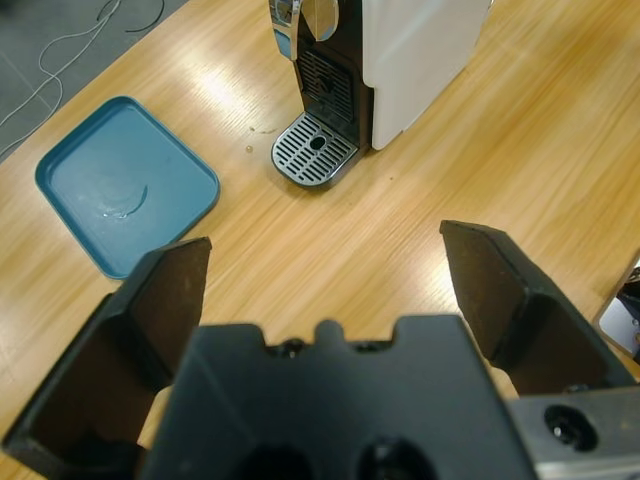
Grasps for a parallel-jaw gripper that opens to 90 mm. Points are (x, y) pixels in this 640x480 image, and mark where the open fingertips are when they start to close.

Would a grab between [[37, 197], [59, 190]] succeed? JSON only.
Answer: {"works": true}

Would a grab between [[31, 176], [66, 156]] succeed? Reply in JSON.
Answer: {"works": false, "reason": "slips"}

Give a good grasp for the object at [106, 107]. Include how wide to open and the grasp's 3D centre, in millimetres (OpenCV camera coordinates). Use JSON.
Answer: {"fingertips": [[166, 145], [182, 130]], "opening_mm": 28, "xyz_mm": [-199, -158, 386]}

